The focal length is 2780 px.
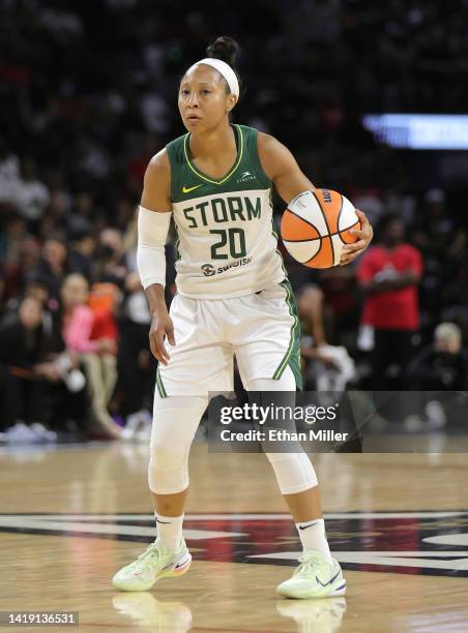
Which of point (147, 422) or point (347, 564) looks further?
point (147, 422)

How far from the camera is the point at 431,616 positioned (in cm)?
915

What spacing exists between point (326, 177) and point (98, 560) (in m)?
26.8

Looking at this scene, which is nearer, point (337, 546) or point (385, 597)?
point (385, 597)

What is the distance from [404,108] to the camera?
39.5m

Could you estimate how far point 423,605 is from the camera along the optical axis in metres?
9.57

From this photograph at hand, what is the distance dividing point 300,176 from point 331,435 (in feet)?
4.17

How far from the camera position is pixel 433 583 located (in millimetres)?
10430

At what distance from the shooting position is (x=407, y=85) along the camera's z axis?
40.0 m

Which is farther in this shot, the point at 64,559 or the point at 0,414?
the point at 0,414

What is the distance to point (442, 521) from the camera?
14391mm

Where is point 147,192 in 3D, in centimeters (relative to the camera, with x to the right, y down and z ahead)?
(-34, -48, 1082)

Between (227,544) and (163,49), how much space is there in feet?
94.9

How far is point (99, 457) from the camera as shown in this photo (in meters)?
23.7

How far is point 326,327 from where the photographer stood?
30266 mm

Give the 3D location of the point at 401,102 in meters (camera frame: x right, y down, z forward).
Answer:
(2.39, -3.06, 39.75)

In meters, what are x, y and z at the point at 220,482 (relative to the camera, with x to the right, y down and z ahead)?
(-0.10, 1.16, 19.36)

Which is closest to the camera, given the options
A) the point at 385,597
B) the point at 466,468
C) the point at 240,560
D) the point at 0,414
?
the point at 385,597

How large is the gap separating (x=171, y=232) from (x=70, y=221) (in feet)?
38.4

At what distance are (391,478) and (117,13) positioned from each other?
22.8 m

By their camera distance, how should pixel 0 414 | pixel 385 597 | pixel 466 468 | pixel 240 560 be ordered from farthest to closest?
pixel 0 414
pixel 466 468
pixel 240 560
pixel 385 597

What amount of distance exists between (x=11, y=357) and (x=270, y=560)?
15753 mm

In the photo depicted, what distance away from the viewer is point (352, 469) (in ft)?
69.9
